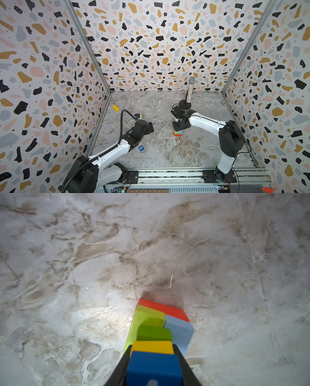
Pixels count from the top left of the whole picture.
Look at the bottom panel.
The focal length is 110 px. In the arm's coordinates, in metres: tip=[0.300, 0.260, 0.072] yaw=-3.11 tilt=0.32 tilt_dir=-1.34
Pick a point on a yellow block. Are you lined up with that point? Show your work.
Yellow block: pixel (151, 348)
Spot straight below the gripper: (154, 321)
Error right in the image ≈ 0.001 m
Error up in the image ≈ 0.013 m (measured in the arm's xy plane; from this camera angle, the point appears below the landing spot)
Image right, in the arm's axes = (cos(yaw), sin(yaw)) = (cos(-3.11), sin(-3.11)) = (-1.000, -0.032)
Image up, in the arm's axes = (-sin(yaw), cos(yaw)) = (0.032, -1.000)
Move = error right · image right + error up · image up = 0.001 · (-1.000, -0.032) + 0.013 · (0.032, -1.000) = (-0.001, -0.013) m
Goal = tip + move = (0.300, 0.260) + (-0.001, -0.013) = (0.299, 0.247) m
Length of the move = √((-0.001)² + (-0.013)²) = 0.013 m
Lined up (within 0.02 m)? 0.013 < 0.02, so yes
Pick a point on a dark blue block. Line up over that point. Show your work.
Dark blue block: pixel (153, 366)
Spot straight below the gripper: (154, 321)
Error right in the image ≈ 0.003 m
Error up in the image ≈ 0.014 m (measured in the arm's xy plane; from this camera angle, the point appears below the landing spot)
Image right, in the arm's axes = (cos(yaw), sin(yaw)) = (cos(-3.11), sin(-3.11)) = (-1.000, -0.032)
Image up, in the arm's axes = (-sin(yaw), cos(yaw)) = (0.032, -1.000)
Move = error right · image right + error up · image up = 0.003 · (-1.000, -0.032) + 0.014 · (0.032, -1.000) = (-0.003, -0.014) m
Goal = tip + move = (0.300, 0.260) + (-0.003, -0.014) = (0.297, 0.246) m
Length of the move = √((-0.003)² + (-0.014)²) = 0.014 m
Already lined up (within 0.02 m)? 0.014 < 0.02, so yes
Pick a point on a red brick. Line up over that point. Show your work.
Red brick: pixel (165, 308)
Spot straight below the gripper: (154, 321)
Error right in the image ≈ 0.015 m
Error up in the image ≈ 0.023 m
Image right, in the arm's axes = (cos(yaw), sin(yaw)) = (cos(-3.11), sin(-3.11)) = (-1.000, -0.032)
Image up, in the arm's axes = (-sin(yaw), cos(yaw)) = (0.032, -1.000)
Move = error right · image right + error up · image up = 0.015 · (-1.000, -0.032) + 0.023 · (0.032, -1.000) = (-0.014, -0.023) m
Goal = tip + move = (0.300, 0.260) + (-0.014, -0.023) = (0.286, 0.237) m
Length of the move = √((-0.014)² + (-0.023)²) = 0.027 m
Already lined up (within 0.02 m)? 0.027 ≥ 0.02, so no
